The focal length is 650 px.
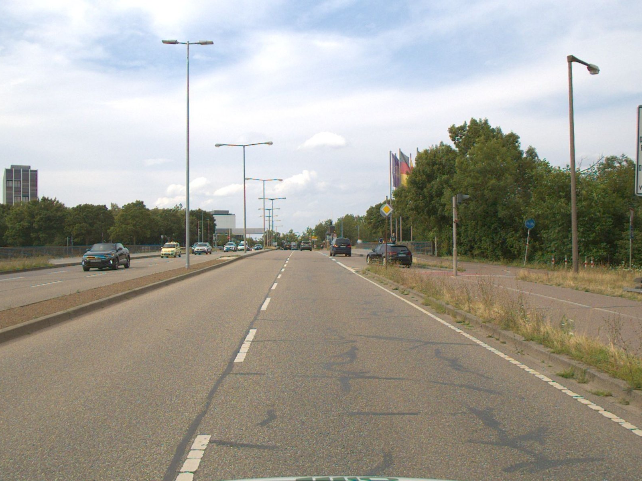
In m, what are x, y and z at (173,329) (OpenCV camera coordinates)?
(-2.53, 1.45, 11.05)

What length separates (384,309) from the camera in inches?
569

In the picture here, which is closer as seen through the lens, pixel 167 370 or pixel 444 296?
pixel 167 370

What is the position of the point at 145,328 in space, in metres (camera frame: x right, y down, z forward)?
(-3.04, 1.45, 11.21)

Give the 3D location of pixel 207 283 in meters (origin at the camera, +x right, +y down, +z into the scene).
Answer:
(-3.92, 1.41, 22.31)

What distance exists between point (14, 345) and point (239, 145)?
5504 cm

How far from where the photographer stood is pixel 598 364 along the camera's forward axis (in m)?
7.52

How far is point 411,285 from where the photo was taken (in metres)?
18.8

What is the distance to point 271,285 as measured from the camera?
2150 cm

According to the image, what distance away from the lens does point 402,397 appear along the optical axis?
21.3 feet

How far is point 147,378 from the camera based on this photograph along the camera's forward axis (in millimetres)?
7230

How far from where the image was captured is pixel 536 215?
126 ft

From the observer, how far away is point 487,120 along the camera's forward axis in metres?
49.0

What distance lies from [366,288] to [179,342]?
11.1 metres

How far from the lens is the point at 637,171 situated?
15019mm

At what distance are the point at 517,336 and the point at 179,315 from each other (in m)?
6.69

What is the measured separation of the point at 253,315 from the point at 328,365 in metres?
5.47

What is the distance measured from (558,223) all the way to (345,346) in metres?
33.5

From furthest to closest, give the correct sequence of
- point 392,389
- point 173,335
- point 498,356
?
point 173,335 → point 498,356 → point 392,389

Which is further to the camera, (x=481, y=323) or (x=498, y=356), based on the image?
(x=481, y=323)

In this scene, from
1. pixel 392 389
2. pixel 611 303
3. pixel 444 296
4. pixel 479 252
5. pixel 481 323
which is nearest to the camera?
pixel 392 389

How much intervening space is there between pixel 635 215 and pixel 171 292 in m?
31.9
